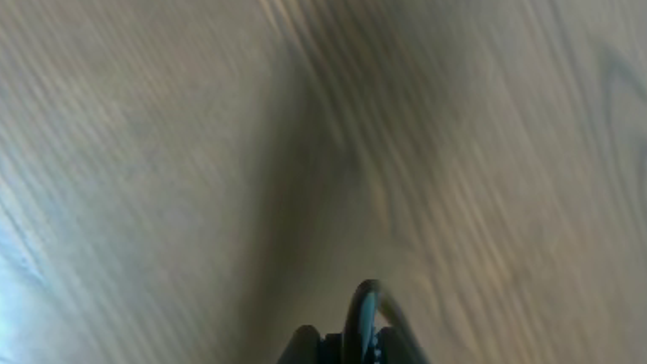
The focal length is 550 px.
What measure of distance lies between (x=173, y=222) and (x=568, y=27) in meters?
0.340

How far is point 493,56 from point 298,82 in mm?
158

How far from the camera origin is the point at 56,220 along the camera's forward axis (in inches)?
11.58

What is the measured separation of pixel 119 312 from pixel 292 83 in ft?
0.540

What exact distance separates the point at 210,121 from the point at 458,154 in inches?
6.96

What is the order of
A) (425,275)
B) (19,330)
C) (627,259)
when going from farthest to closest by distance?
(627,259), (425,275), (19,330)

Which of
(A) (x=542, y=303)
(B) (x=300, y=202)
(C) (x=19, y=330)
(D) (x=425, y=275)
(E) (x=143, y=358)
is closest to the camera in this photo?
(C) (x=19, y=330)

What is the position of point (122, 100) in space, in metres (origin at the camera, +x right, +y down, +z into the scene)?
(-0.109, -0.045, 0.305)

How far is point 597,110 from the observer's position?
0.446 m

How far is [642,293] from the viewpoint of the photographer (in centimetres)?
46.9

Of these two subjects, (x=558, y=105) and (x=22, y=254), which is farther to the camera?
(x=558, y=105)

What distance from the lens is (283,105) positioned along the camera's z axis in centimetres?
34.1

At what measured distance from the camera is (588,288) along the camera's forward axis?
443 mm

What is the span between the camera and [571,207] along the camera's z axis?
0.435 meters

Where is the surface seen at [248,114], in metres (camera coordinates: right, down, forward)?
(-0.045, -0.041, 0.332)

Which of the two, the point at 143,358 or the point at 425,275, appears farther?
the point at 425,275

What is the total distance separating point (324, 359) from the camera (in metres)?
0.085

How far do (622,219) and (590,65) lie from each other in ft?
0.441

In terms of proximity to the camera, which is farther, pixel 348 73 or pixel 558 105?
pixel 558 105

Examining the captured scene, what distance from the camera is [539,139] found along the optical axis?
0.421 metres

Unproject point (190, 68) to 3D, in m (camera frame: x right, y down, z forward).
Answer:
(-0.076, -0.066, 0.319)

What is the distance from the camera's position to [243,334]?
33.2 centimetres

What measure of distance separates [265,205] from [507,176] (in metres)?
0.189
